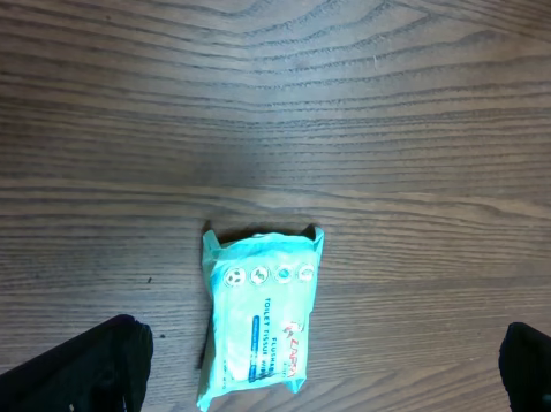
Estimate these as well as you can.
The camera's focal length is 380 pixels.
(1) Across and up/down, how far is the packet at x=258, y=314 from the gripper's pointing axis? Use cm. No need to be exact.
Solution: 4cm to the left and 9cm down
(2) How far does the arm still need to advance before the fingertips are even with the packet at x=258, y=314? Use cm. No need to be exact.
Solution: 11cm
